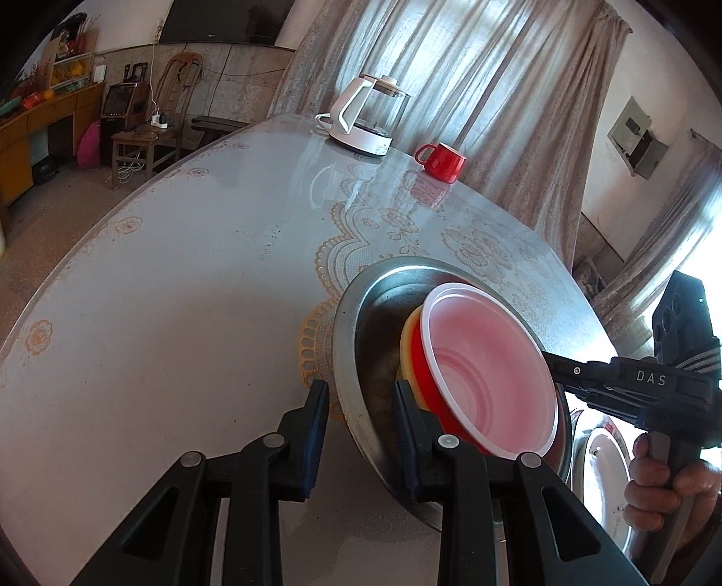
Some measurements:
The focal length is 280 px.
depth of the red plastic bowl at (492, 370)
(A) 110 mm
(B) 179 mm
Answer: B
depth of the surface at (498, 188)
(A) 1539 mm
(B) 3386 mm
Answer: A
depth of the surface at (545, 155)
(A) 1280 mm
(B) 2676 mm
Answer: A
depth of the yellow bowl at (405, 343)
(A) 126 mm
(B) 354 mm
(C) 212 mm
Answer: A
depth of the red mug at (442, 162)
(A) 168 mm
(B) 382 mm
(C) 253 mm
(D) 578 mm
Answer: D
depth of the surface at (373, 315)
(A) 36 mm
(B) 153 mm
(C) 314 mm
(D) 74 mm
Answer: B
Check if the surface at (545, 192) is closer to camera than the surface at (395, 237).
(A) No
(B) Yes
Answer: A
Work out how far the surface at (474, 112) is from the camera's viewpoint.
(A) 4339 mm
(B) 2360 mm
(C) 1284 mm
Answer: C
